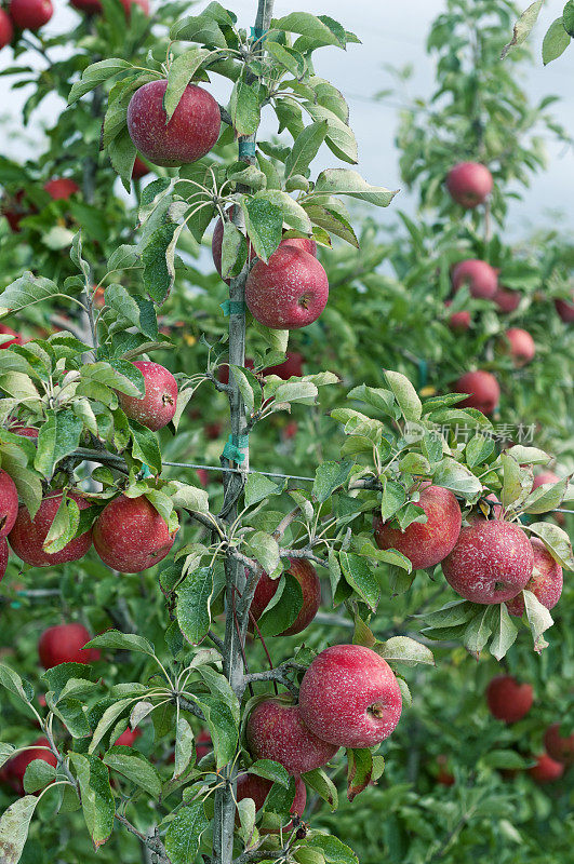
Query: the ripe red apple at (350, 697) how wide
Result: Roughly 3.0 inches.
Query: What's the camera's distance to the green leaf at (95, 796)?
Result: Close to 37.0 inches.
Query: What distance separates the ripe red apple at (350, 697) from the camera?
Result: It's roughly 37.8 inches from the lens.
